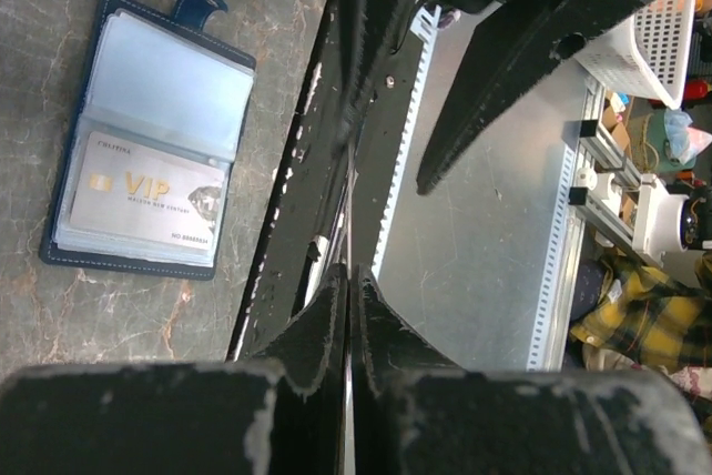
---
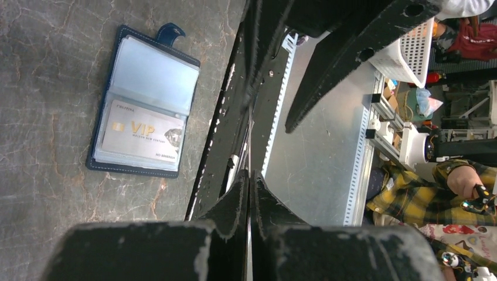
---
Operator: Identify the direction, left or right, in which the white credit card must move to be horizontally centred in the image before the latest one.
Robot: right
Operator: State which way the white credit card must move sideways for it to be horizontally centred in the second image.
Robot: right
